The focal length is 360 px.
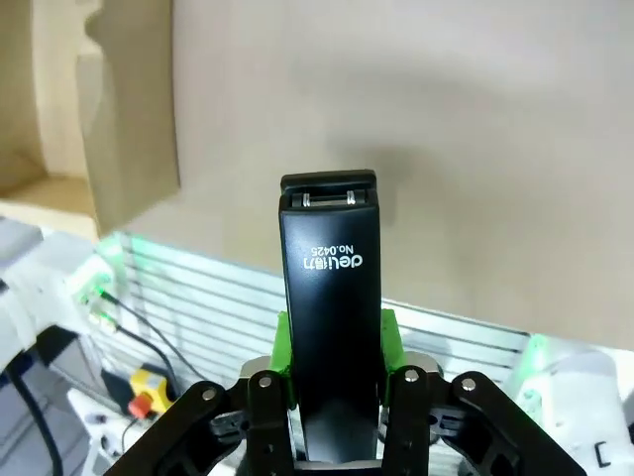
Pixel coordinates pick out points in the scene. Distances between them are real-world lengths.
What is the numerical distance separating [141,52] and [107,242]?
0.413 metres

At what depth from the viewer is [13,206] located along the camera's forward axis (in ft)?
0.688

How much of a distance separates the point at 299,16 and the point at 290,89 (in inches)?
1.79

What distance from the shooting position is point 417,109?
18.9 centimetres

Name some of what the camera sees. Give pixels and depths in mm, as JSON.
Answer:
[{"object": "stapler", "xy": [329, 288], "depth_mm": 101}]

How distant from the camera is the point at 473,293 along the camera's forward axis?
0.762 feet

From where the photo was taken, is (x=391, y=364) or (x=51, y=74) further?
(x=51, y=74)

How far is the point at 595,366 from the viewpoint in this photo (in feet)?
1.113

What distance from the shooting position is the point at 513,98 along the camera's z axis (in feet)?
0.554

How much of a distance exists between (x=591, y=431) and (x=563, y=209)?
29.0 centimetres

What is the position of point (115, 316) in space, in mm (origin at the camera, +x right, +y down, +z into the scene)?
(-344, 121, 545)

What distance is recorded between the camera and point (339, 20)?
176mm

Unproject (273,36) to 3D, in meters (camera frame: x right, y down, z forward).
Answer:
(-0.026, -0.124, 0.189)

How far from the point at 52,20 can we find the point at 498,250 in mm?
407

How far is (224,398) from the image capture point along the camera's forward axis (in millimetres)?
97

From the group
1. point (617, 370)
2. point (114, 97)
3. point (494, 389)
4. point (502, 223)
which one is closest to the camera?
point (494, 389)

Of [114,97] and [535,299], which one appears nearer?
[114,97]

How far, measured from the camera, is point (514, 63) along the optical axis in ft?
0.524
